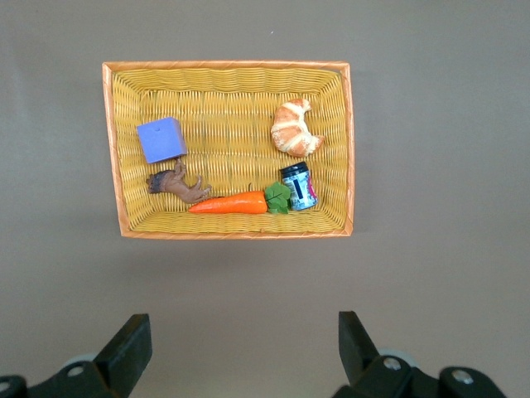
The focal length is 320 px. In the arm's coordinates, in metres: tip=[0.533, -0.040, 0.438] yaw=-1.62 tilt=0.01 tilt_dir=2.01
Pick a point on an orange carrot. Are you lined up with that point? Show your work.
Orange carrot: at (251, 202)
Spot straight below the gripper: (261, 207)
Gap right in the picture ~ -0.017 m
Gap up in the picture ~ 0.008 m
Picture right, in the arm's axes = (cos(yaw), sin(yaw)) = (cos(-1.62), sin(-1.62)) = (-0.049, -0.999)
Picture up, in the arm's axes = (-sin(yaw), cos(yaw)) = (0.999, -0.049)
Move = gap right * picture right + gap up * picture up = -0.017 * (-0.049, -0.999) + 0.008 * (0.999, -0.049) = (0.009, 0.017) m
Target = tip + move = (0.533, -0.040) + (0.009, 0.017) = (0.542, -0.023) m
Length of the move = sqrt(0.009**2 + 0.017**2) = 0.019 m
Lined up (within 0.02 m)? 0.019 < 0.02, so yes
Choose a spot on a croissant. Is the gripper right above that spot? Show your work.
Croissant: at (293, 138)
Spot straight below the gripper: (261, 207)
Gap right in the picture ~ 0.055 m
Gap up in the picture ~ 0.115 m
Picture right, in the arm's axes = (cos(yaw), sin(yaw)) = (cos(-1.62), sin(-1.62)) = (-0.049, -0.999)
Picture up, in the arm's axes = (-sin(yaw), cos(yaw)) = (0.999, -0.049)
Move = gap right * picture right + gap up * picture up = 0.055 * (-0.049, -0.999) + 0.115 * (0.999, -0.049) = (0.112, -0.061) m
Target = tip + move = (0.533, -0.040) + (0.112, -0.061) = (0.645, -0.101) m
Length of the move = sqrt(0.112**2 + (-0.061)**2) = 0.128 m
Lined up (within 0.02 m)? 0.128 >= 0.02, so no
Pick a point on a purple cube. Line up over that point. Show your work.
Purple cube: at (161, 136)
Spot straight below the gripper: (261, 207)
Gap right in the picture ~ -0.157 m
Gap up in the picture ~ 0.120 m
Picture right, in the arm's axes = (cos(yaw), sin(yaw)) = (cos(-1.62), sin(-1.62)) = (-0.049, -0.999)
Picture up, in the arm's axes = (-sin(yaw), cos(yaw)) = (0.999, -0.049)
Move = gap right * picture right + gap up * picture up = -0.157 * (-0.049, -0.999) + 0.120 * (0.999, -0.049) = (0.128, 0.151) m
Target = tip + move = (0.533, -0.040) + (0.128, 0.151) = (0.661, 0.111) m
Length of the move = sqrt(0.128**2 + 0.151**2) = 0.198 m
Lined up before moving (within 0.02 m)? 0.198 >= 0.02, so no
